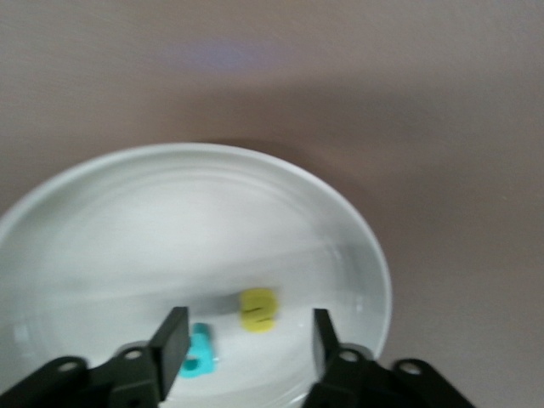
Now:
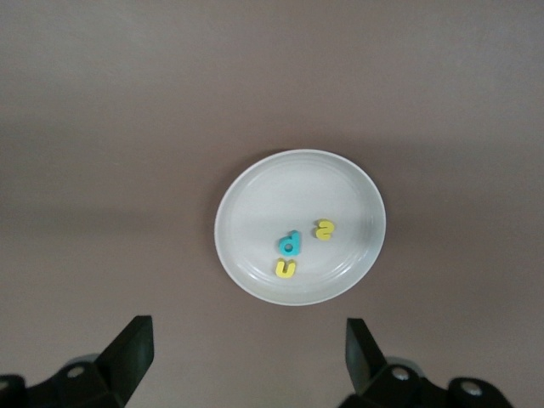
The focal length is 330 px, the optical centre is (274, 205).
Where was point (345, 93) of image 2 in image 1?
out of view
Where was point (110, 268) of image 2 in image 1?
out of view
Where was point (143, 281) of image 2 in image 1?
out of view
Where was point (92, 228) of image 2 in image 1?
out of view
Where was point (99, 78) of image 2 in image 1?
out of view
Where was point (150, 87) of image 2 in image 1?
out of view
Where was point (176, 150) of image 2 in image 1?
out of view
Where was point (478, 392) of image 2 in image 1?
on the gripper
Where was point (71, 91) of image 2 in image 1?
out of view
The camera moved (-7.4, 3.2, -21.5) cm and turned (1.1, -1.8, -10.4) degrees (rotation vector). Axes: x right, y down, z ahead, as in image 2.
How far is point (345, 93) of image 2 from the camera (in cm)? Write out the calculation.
Same point in image 1: out of view, so can't triangulate
Depth by eye ≈ 35.2 cm
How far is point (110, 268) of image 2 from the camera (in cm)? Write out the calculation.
Same point in image 1: out of view, so can't triangulate
Depth by eye ≈ 41.1 cm
